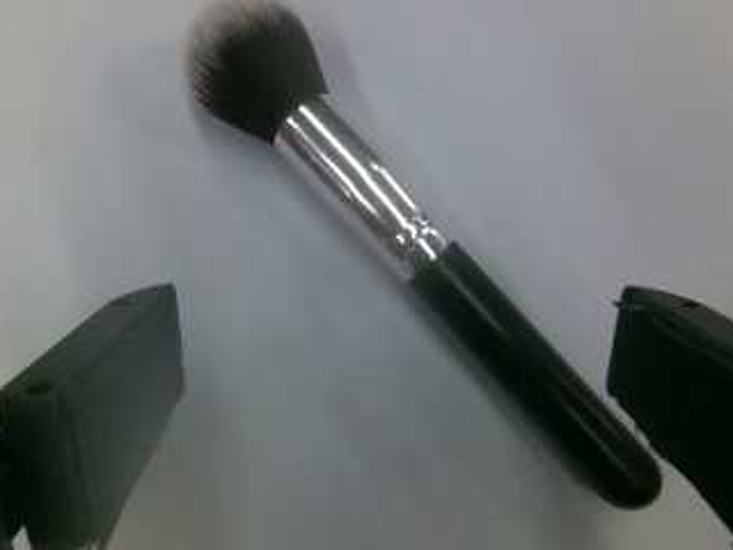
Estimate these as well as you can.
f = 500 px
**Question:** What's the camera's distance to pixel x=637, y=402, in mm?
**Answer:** 90 millimetres.

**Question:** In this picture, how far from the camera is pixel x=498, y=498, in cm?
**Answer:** 13.3 centimetres.

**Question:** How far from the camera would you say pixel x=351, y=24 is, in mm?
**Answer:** 144 millimetres.

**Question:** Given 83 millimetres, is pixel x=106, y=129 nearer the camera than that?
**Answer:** Nope.

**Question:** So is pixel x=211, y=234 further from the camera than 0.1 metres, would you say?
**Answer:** Yep.

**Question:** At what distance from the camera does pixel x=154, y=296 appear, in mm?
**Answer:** 87 millimetres.

